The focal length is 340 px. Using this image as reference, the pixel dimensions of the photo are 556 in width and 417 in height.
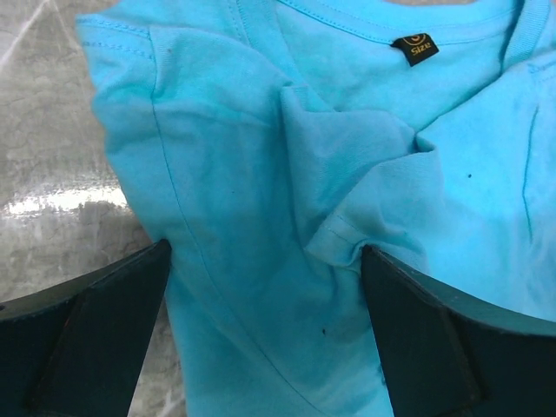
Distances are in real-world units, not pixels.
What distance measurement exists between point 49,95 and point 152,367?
124 mm

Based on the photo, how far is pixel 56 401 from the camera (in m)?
0.077

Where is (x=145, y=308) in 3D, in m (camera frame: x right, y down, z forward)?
(-0.049, 0.036, 0.126)

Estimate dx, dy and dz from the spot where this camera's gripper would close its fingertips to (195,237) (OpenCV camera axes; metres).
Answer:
(-0.029, -0.006, -0.003)

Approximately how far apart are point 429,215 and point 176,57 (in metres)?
0.133

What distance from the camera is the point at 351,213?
14.4 centimetres

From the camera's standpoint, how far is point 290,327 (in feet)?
0.527

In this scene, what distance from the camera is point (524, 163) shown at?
19.9 cm

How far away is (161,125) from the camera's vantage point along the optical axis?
0.135 m

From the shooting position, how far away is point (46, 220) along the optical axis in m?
0.137

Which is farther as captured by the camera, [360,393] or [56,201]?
[360,393]

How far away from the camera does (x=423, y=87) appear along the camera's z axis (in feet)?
0.588

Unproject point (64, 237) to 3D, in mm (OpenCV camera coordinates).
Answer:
(-88, 11, 139)

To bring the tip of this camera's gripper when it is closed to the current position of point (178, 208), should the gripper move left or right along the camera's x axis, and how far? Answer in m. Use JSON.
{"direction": "left", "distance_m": 0.035}

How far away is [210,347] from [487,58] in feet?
0.713

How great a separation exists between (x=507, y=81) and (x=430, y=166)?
82 mm

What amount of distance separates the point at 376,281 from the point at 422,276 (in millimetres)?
24

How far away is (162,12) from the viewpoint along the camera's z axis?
134 mm

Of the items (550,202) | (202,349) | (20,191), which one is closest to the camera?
(20,191)

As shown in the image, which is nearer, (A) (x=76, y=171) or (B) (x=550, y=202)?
(A) (x=76, y=171)

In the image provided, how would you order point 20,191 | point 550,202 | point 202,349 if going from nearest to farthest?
point 20,191, point 202,349, point 550,202

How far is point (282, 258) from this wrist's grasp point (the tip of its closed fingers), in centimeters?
1.3

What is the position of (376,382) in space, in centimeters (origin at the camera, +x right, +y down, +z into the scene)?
(5.1, 8.8, 17.2)

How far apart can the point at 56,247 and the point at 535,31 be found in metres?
0.276

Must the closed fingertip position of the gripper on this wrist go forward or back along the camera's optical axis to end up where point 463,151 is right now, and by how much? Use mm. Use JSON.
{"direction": "forward", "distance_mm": 35}

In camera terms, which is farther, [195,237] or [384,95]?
[384,95]

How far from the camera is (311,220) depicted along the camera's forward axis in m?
0.150
